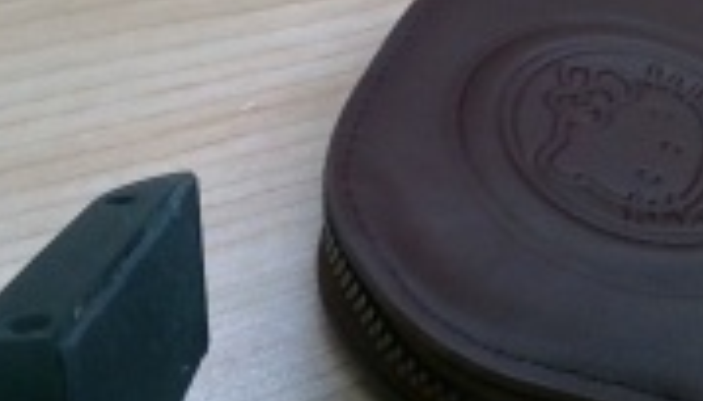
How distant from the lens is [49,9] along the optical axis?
0.627 feet

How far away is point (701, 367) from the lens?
0.116m

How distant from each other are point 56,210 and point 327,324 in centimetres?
5.5

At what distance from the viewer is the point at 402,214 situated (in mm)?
128

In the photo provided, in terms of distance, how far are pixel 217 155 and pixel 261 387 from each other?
1.97 inches

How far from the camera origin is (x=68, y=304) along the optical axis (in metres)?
0.073

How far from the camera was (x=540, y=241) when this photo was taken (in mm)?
127

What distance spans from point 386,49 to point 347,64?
3.8 cm

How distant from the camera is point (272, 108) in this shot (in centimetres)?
18.0

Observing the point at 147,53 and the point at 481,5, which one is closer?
the point at 481,5

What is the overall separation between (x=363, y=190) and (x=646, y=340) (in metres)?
0.047

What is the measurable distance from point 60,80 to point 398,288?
0.317 ft

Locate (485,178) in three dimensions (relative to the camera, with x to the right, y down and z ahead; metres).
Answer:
(0.021, -0.003, 0.134)

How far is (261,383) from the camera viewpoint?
0.471 ft

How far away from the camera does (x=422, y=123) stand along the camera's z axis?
0.460 feet

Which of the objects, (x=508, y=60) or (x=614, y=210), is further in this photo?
(x=508, y=60)

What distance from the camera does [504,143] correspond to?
139 millimetres

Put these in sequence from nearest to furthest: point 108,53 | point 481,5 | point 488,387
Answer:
point 488,387
point 481,5
point 108,53

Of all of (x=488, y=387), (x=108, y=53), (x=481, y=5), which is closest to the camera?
(x=488, y=387)

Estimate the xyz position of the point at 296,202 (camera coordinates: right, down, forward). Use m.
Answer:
(-0.010, 0.000, 0.166)

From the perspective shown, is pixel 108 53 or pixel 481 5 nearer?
pixel 481 5

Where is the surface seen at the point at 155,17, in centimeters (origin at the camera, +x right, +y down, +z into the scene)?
(-4.3, -4.1, 19.3)

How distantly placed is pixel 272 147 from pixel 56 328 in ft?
0.350
